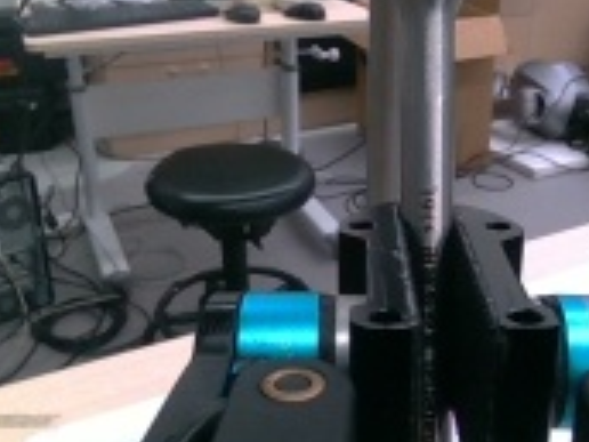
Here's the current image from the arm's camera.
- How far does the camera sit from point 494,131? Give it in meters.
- about 2.87 m
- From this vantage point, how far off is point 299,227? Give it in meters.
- about 2.18 m
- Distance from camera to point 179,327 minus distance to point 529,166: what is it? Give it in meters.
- about -0.94 m
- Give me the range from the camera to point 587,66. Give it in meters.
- about 3.51 m
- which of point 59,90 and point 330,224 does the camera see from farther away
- point 59,90
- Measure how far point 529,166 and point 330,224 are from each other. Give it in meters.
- about 0.90 m
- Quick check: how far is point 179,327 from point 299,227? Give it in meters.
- about 0.64 m
